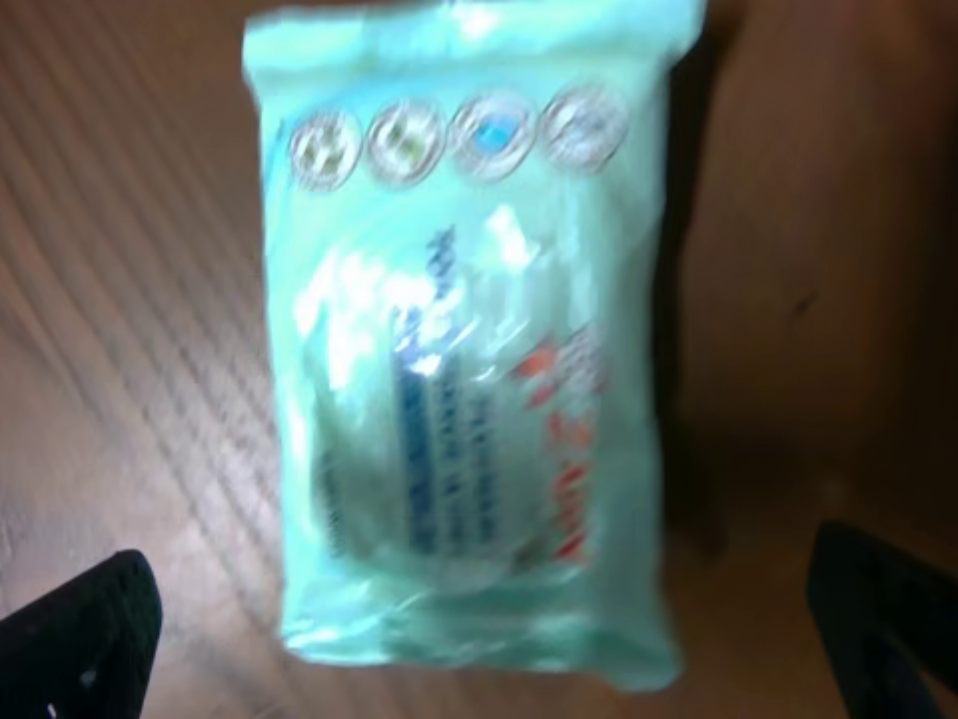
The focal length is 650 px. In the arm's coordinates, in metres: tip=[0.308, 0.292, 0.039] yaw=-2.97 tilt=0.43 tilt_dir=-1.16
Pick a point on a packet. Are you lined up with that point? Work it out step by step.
Packet: pixel (464, 342)
Going straight down, the gripper lands at: (478, 555)
Gap right in the picture ≈ -0.002 m
Gap up in the picture ≈ 0.037 m
Picture right, in the arm's axes = (cos(yaw), sin(yaw)) = (cos(-2.97), sin(-2.97)) = (-0.985, -0.171)
Picture up, in the arm's axes = (-sin(yaw), cos(yaw)) = (0.171, -0.985)
Move = gap right × picture right + gap up × picture up = -0.002 × (-0.985, -0.171) + 0.037 × (0.171, -0.985) = (0.008, -0.036) m
Goal = tip + move = (0.308, 0.292) + (0.008, -0.036) = (0.316, 0.256) m
Distance to move = √(0.008² + (-0.036)²) = 0.037 m
Lined up (within 0.02 m)? 0.037 ≥ 0.02, so no
